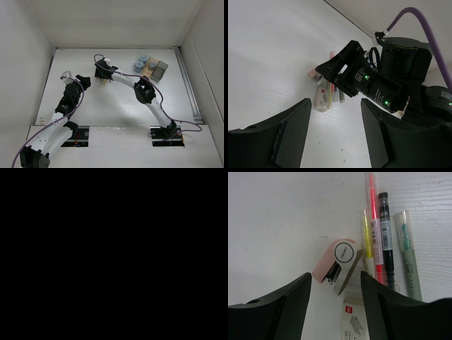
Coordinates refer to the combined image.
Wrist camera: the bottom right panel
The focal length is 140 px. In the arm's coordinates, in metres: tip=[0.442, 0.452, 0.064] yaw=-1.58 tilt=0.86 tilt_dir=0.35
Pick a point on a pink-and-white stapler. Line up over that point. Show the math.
Pink-and-white stapler: at (339, 263)
Spot straight below the gripper: (336, 274)
Error right in the picture ≈ 0.005 m
Error up in the picture ≈ 0.013 m
Picture right, in the arm's axes = (cos(yaw), sin(yaw)) = (cos(-1.58), sin(-1.58)) = (-0.009, -1.000)
Picture up, in the arm's axes = (-sin(yaw), cos(yaw)) = (1.000, -0.009)
Move = error right × picture right + error up × picture up = 0.005 × (-0.009, -1.000) + 0.013 × (1.000, -0.009) = (0.013, -0.005) m
Goal = tip + move = (0.442, 0.452) + (0.013, -0.005) = (0.455, 0.447) m
Distance to move = √(0.013² + (-0.005)²) = 0.014 m
Lined up to begin with (within 0.02 m)? 0.014 < 0.02, so yes
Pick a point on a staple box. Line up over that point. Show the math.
Staple box: at (353, 323)
Spot straight below the gripper: (336, 274)
Error right in the picture ≈ 0.016 m
Error up in the picture ≈ -0.059 m
Picture right, in the arm's axes = (cos(yaw), sin(yaw)) = (cos(-1.58), sin(-1.58)) = (-0.009, -1.000)
Picture up, in the arm's axes = (-sin(yaw), cos(yaw)) = (1.000, -0.009)
Move = error right × picture right + error up × picture up = 0.016 × (-0.009, -1.000) + (-0.059) × (1.000, -0.009) = (-0.059, -0.015) m
Goal = tip + move = (0.442, 0.452) + (-0.059, -0.015) = (0.383, 0.437) m
Distance to move = √((-0.059)² + (-0.015)²) = 0.061 m
Lined up to begin with (within 0.02 m)? 0.061 ≥ 0.02, so no
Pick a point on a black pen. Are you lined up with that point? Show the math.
Black pen: at (386, 242)
Spot straight below the gripper: (336, 274)
Error right in the picture ≈ 0.050 m
Error up in the picture ≈ 0.034 m
Picture right, in the arm's axes = (cos(yaw), sin(yaw)) = (cos(-1.58), sin(-1.58)) = (-0.009, -1.000)
Picture up, in the arm's axes = (-sin(yaw), cos(yaw)) = (1.000, -0.009)
Move = error right × picture right + error up × picture up = 0.050 × (-0.009, -1.000) + 0.034 × (1.000, -0.009) = (0.034, -0.050) m
Goal = tip + move = (0.442, 0.452) + (0.034, -0.050) = (0.476, 0.402) m
Distance to move = √(0.034² + (-0.050)²) = 0.060 m
Lined up (within 0.02 m)? 0.060 ≥ 0.02, so no
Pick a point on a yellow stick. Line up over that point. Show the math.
Yellow stick: at (367, 238)
Spot straight below the gripper: (336, 274)
Error right in the picture ≈ 0.031 m
Error up in the picture ≈ 0.039 m
Picture right, in the arm's axes = (cos(yaw), sin(yaw)) = (cos(-1.58), sin(-1.58)) = (-0.009, -1.000)
Picture up, in the arm's axes = (-sin(yaw), cos(yaw)) = (1.000, -0.009)
Move = error right × picture right + error up × picture up = 0.031 × (-0.009, -1.000) + 0.039 × (1.000, -0.009) = (0.039, -0.031) m
Goal = tip + move = (0.442, 0.452) + (0.039, -0.031) = (0.481, 0.421) m
Distance to move = √(0.039² + (-0.031)²) = 0.050 m
Lined up to begin with (within 0.02 m)? 0.050 ≥ 0.02, so no
